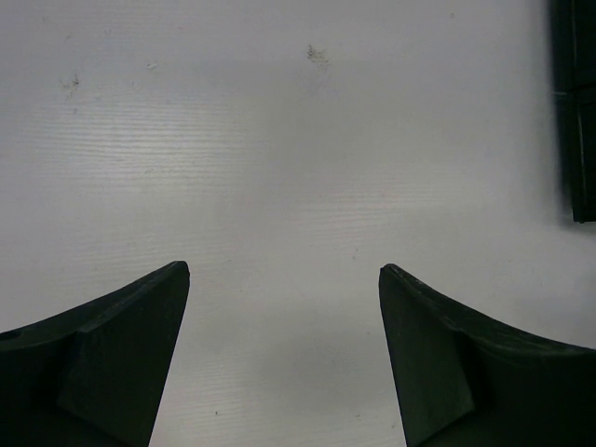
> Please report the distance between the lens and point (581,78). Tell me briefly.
Roughly 31.8 centimetres from the viewpoint.
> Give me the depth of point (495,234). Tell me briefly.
Point (495,234) sits about 34.2 centimetres away.
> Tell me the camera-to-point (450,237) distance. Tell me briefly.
It's roughly 33.3 centimetres from the lens.
